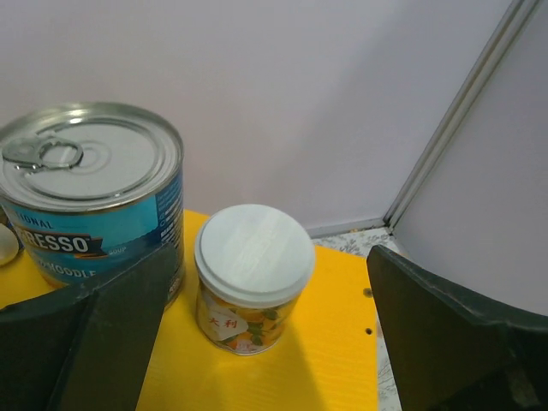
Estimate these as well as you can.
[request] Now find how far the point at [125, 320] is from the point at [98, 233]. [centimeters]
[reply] Around 5.6 cm, point to point.
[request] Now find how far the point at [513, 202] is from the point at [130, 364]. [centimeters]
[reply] Around 66.8 cm, point to point.
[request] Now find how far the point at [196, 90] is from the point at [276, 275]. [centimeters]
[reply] Around 36.3 cm, point to point.
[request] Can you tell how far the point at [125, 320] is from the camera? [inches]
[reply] Its depth is about 4.0 in.
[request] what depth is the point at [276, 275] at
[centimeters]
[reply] The depth is 17.1 cm.
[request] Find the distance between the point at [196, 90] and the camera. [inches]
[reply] It's about 17.9 in away.
